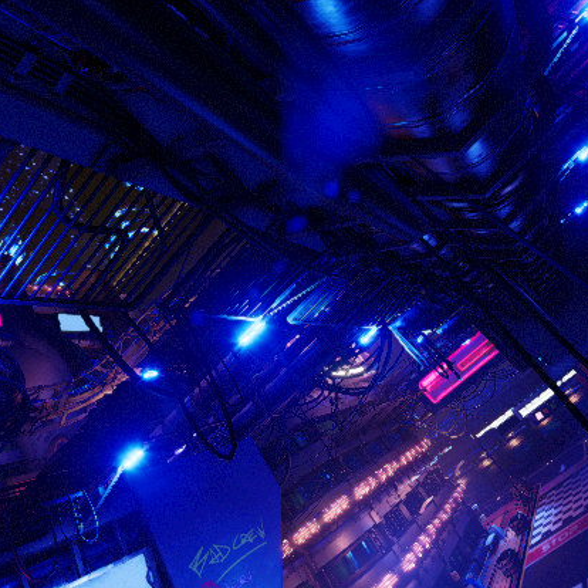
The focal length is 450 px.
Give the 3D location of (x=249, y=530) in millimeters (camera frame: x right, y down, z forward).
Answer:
(-1758, 9008, 18615)

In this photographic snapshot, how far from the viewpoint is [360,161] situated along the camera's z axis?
4.69 m

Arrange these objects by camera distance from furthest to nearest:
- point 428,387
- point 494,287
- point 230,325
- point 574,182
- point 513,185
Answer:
point 428,387, point 574,182, point 230,325, point 494,287, point 513,185

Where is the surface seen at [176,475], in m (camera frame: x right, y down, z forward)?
(-4.44, 6.70, 17.87)

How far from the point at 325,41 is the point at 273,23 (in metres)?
1.21

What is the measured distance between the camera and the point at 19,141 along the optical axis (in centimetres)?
370

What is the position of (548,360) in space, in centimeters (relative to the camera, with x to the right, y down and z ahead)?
(1496, 370, 2753)

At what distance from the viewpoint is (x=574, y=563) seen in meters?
26.9

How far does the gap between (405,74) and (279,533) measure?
20156mm

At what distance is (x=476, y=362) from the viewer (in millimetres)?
48621

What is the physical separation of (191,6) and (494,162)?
397 cm

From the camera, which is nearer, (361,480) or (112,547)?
(112,547)

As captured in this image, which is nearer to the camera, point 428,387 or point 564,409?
point 428,387

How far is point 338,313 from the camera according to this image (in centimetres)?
1286

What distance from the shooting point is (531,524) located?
39048mm

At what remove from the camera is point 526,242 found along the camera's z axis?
2792mm

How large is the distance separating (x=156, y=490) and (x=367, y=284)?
10.8m

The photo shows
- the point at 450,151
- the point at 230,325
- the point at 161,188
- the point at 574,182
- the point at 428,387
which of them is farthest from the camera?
the point at 428,387

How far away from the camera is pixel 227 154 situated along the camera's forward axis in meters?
5.29

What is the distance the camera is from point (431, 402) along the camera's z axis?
5072 centimetres

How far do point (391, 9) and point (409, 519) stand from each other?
3838cm

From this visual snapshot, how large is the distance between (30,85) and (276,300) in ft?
22.1

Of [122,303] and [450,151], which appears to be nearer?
[450,151]
